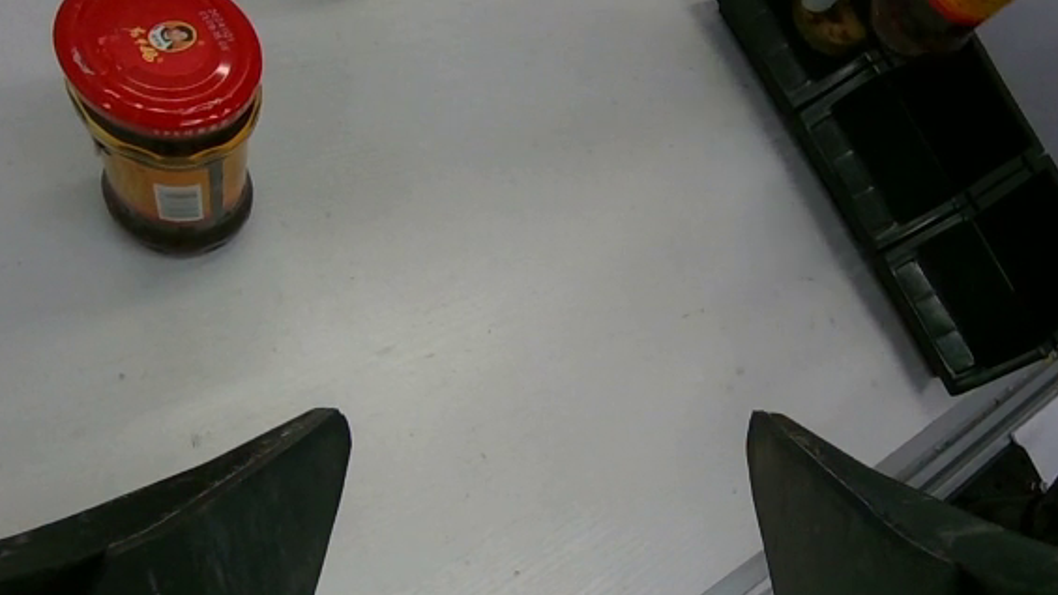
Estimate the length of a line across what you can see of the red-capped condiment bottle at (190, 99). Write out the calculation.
Actual size ~ 6.4 cm
Edges: (91, 132), (259, 78)
Size in the image = sqrt((259 - 91)**2 + (132 - 78)**2) = 176 px
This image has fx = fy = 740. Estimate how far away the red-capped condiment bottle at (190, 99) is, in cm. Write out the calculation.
Distance from the camera = focal length * actual size / size in the image = 740 * 6.4 / 176 = 26.9 cm
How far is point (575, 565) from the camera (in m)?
0.41
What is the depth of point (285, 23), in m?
0.43
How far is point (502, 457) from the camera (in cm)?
41.1
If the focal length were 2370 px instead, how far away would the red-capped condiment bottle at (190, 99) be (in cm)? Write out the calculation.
Distance from the camera = focal length * actual size / size in the image = 2370 * 6.4 / 176 = 86.2 cm
